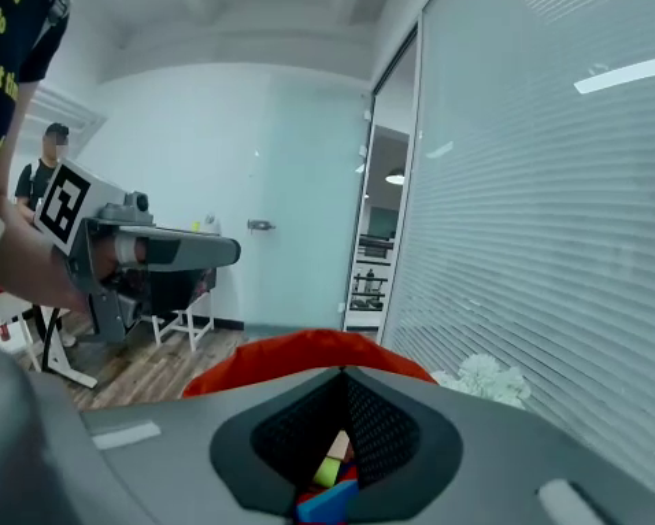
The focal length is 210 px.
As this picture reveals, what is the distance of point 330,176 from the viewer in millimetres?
1664

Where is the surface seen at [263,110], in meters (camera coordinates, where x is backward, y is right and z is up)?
(-1.499, -0.557, 1.273)

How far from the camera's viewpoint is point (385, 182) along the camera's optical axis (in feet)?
7.06

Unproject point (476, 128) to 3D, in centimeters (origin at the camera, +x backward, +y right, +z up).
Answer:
(-43.0, 40.3, 37.7)

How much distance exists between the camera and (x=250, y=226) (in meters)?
1.65

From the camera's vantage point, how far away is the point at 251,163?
1.59m

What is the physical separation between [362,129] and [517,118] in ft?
5.06

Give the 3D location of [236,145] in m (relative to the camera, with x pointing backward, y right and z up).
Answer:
(-1.547, -0.773, 0.965)

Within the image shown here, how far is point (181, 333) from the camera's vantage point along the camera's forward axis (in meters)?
1.64

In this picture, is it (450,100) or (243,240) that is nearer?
(450,100)

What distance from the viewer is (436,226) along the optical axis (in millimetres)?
619

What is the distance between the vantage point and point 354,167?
1.67 metres

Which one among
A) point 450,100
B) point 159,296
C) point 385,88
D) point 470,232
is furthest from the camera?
point 385,88

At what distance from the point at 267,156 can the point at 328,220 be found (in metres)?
0.73

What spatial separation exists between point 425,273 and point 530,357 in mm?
426

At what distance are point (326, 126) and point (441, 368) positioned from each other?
1828 millimetres

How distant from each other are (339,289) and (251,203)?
107.6cm

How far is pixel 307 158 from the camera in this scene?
1.61m

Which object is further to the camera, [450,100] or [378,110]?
[378,110]

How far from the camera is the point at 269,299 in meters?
1.85

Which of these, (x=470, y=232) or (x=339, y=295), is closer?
(x=470, y=232)

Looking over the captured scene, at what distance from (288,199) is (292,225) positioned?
218 mm

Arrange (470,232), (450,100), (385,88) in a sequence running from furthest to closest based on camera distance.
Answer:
(385,88) → (450,100) → (470,232)
